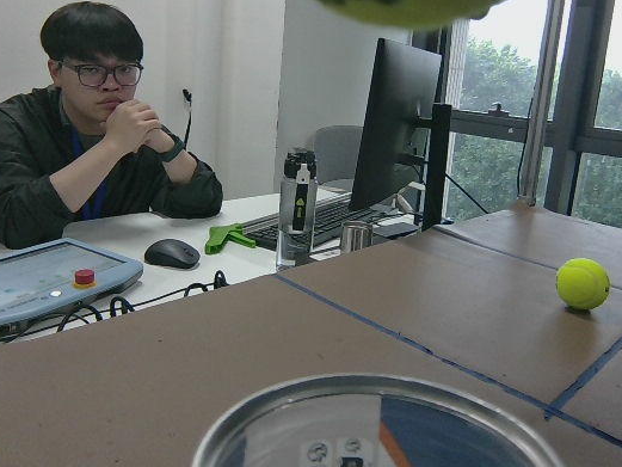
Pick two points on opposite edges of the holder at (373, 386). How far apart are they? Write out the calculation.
Actual size ≈ 25.9 cm
Edge pixels: (217, 420), (519, 420)
Size in pixels = 519 - 217 = 302 px
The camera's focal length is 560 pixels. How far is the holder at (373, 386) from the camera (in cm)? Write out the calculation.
Depth = focal length · actual size / size in pixels = 560 · 25.9 / 302 = 48.0 cm
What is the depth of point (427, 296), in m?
0.747
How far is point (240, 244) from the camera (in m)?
1.203
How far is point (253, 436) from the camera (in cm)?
43.9
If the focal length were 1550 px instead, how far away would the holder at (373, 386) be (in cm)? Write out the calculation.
Depth = focal length · actual size / size in pixels = 1550 · 25.9 / 302 = 132.9 cm
